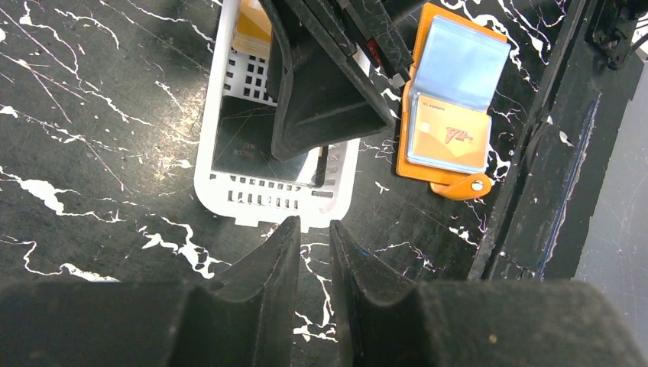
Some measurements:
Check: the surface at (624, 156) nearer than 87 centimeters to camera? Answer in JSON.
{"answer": true}
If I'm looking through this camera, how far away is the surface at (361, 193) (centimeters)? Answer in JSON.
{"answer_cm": 28.8}
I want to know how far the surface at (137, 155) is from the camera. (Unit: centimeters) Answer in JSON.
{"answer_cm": 22.4}
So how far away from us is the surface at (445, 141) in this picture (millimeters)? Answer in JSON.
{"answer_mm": 307}
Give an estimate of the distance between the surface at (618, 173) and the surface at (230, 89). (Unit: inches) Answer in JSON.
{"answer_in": 19.6}
